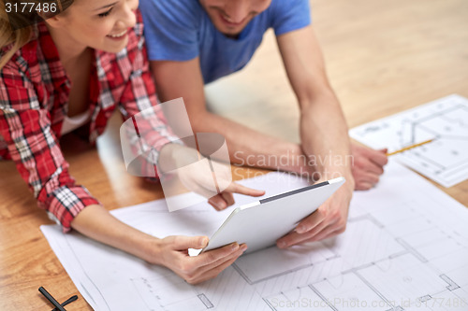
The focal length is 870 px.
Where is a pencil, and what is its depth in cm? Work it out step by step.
Pixel: (409, 148)
Edges: (387, 155), (432, 139)
Size in pixels = sqrt((432 - 387)**2 + (155 - 139)**2) = 48 px
Physical size ~ 9.9 cm
Distance from the camera = focal length * physical size / size in pixels = 870 * 9.9 / 48 = 179.4 cm
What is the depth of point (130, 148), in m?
1.70
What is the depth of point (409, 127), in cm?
185.4
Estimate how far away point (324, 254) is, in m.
1.52
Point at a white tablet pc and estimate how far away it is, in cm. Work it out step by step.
Pixel: (272, 217)
Edges: (201, 250), (343, 181)
Size in pixels = sqrt((343 - 201)**2 + (250 - 181)**2) = 158 px
Physical size ~ 25.1 cm
Distance from the camera = focal length * physical size / size in pixels = 870 * 25.1 / 158 = 138.2 cm
